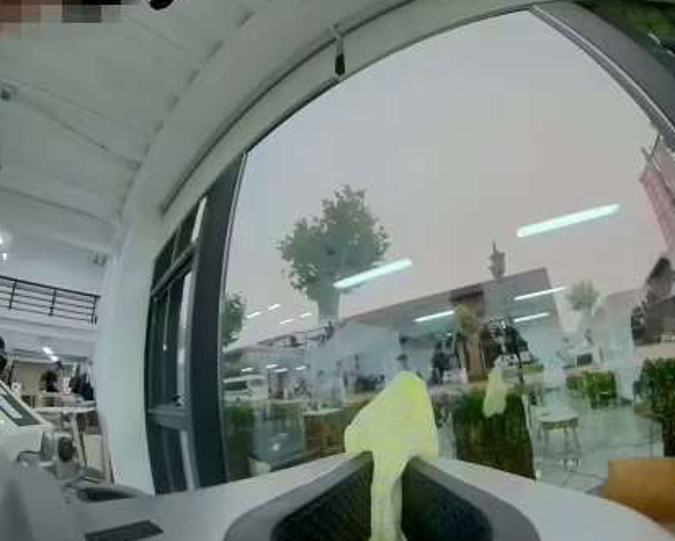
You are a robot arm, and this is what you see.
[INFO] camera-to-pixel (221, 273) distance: 114.7 cm
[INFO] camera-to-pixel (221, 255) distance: 117.8 cm
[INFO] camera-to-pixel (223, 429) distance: 86.5 cm
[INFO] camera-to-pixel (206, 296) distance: 105.2 cm
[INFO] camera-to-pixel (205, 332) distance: 98.4 cm
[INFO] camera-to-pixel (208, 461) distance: 75.3 cm
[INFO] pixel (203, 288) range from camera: 105.1 cm
